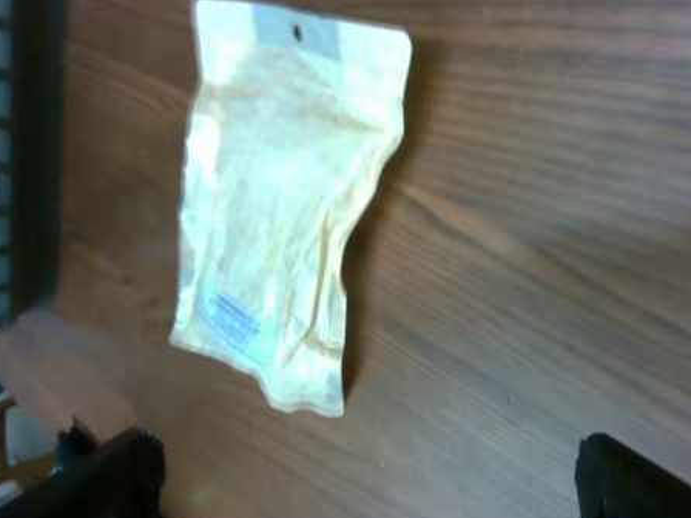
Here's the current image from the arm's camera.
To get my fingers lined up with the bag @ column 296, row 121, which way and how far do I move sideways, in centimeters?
4.4cm left, roughly.
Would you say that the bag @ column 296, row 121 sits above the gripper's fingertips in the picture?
Yes.
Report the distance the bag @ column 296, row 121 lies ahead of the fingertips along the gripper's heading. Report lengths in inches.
The bag @ column 296, row 121 is 7.6in ahead.
